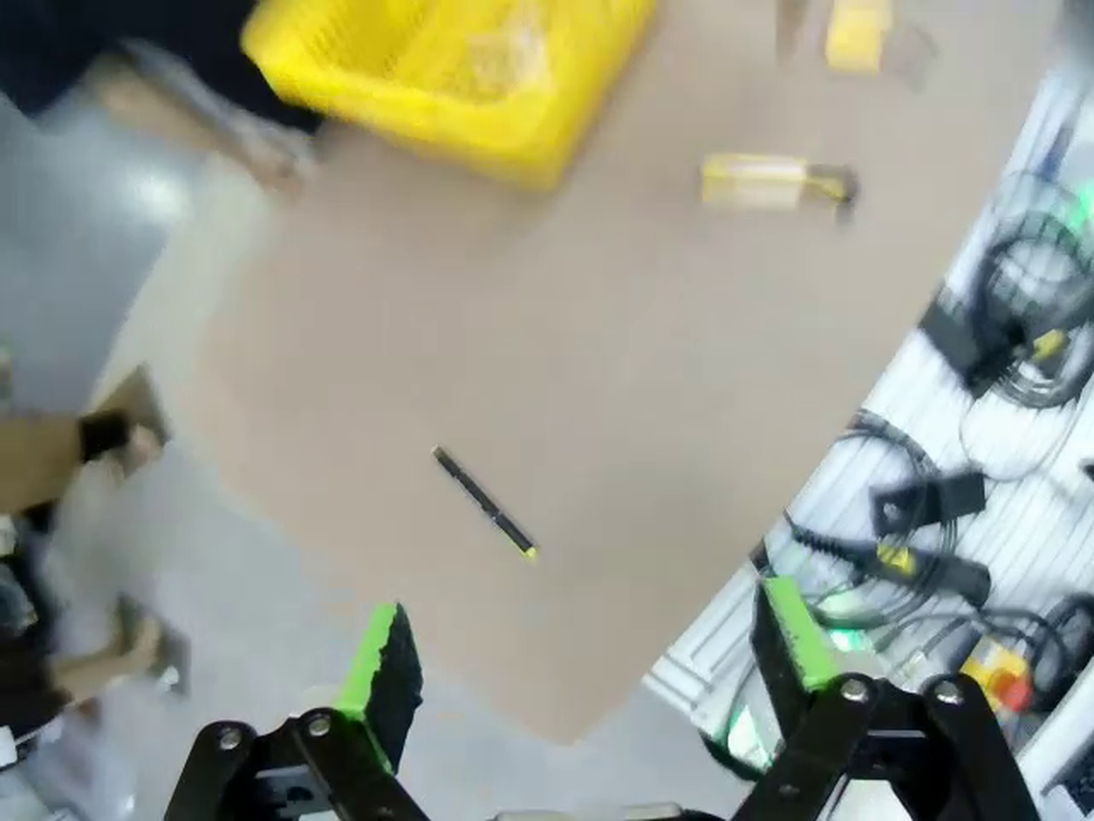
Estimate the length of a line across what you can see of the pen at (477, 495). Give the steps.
Real span ≈ 13.5 cm
Edges: (434, 450), (536, 556)
Span in pixels = √((536 − 434)² + (556 − 450)²) = 147 px
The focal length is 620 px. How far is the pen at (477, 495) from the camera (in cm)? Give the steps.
Distance = focal length × real span ÷ span in pixels = 620 × 13.5 ÷ 147 = 56.9 cm
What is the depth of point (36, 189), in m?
1.905
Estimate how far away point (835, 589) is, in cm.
61.9
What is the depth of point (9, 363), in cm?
192.8
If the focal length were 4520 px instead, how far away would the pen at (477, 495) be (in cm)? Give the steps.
Distance = focal length × real span ÷ span in pixels = 4520 × 13.5 ÷ 147 = 415.1 cm
